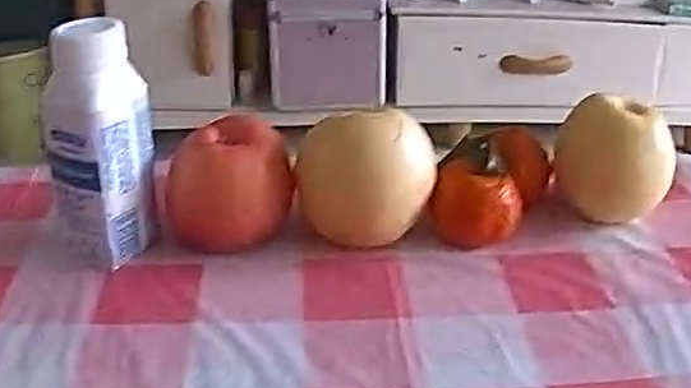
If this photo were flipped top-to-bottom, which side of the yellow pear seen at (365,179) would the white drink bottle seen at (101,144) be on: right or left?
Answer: left
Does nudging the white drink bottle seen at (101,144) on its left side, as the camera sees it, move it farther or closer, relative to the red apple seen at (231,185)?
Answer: closer
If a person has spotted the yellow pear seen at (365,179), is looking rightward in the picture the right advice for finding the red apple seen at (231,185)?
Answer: no
